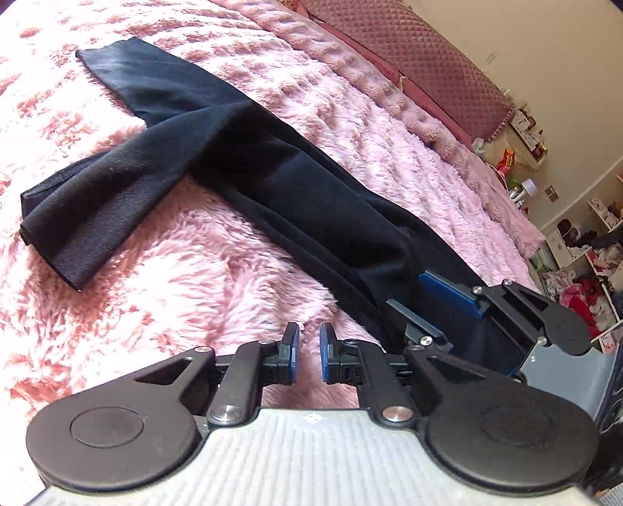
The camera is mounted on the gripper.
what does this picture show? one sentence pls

Robot grippers working with a pair of dark trousers laid out on a fluffy pink bed cover.

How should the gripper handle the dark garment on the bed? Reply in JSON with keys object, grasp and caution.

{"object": "dark trousers", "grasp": "pinch a leg hem or the edge of the fabric between the fingertips", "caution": "avoid catching the fluffy blanket underneath"}

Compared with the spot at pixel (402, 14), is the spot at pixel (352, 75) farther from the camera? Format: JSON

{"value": false}

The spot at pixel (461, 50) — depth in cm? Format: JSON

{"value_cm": 154}

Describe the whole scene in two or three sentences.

A dark pair of trousers lies across a fluffy pink blanket on a bed, with a quilted pink headboard or cushion behind it. Black and grey grippers with blue-lined fingers come in from the bottom and right, and the one on the right is at the upper end of the trousers. In the background on the right are cluttered shelves with clothes and small items against a pale wall.

